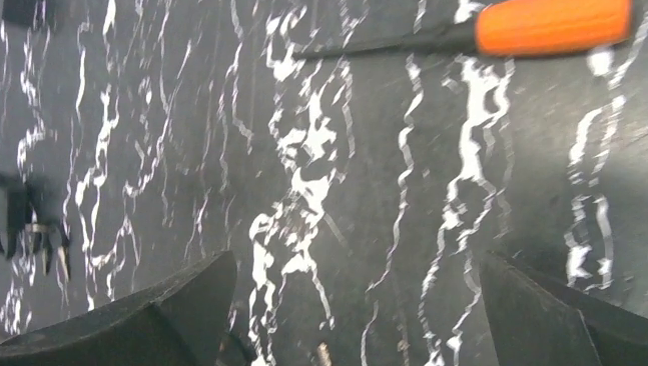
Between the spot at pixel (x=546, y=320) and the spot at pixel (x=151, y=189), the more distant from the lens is the spot at pixel (x=151, y=189).
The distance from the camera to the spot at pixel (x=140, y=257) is 15 inches.
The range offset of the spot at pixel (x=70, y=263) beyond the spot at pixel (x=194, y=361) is 13 inches.
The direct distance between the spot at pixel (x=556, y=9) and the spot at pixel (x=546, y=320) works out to 6 inches.
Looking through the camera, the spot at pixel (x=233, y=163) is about 12 inches away.
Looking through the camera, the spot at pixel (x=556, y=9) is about 7 inches away.
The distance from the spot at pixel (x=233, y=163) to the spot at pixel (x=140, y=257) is 5 inches.
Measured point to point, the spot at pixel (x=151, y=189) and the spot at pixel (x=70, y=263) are 6 inches apart.
